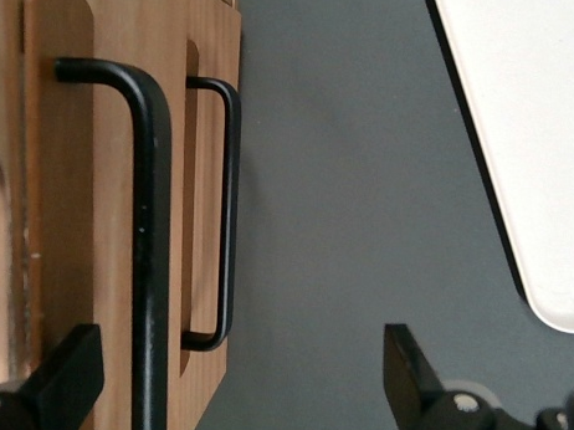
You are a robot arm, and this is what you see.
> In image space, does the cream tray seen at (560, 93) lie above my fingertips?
yes
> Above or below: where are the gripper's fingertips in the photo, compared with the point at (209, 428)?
above
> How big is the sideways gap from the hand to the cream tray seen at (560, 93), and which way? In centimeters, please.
right 22.8 cm
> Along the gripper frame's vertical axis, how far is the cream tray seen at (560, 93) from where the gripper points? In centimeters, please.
up 8.3 cm
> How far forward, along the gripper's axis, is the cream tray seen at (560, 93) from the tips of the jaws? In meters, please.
approx. 0.214 m
